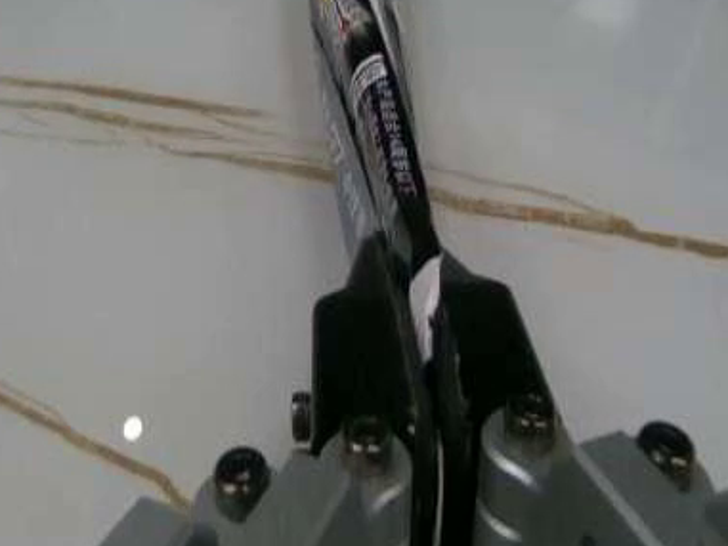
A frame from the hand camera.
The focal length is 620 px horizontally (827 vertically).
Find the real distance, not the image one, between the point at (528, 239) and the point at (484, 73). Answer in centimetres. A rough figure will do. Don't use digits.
Six centimetres
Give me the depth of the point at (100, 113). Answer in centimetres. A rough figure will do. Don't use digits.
Eighteen centimetres
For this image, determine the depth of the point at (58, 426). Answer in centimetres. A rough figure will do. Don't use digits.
Twelve centimetres
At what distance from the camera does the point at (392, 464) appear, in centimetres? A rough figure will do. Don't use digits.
Nine centimetres
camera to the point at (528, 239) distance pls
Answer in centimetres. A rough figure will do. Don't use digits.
Fifteen centimetres
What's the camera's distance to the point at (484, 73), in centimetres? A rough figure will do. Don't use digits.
Nineteen centimetres
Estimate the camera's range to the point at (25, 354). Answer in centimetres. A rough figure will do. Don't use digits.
Thirteen centimetres
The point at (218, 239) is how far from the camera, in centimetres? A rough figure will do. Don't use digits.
Fifteen centimetres
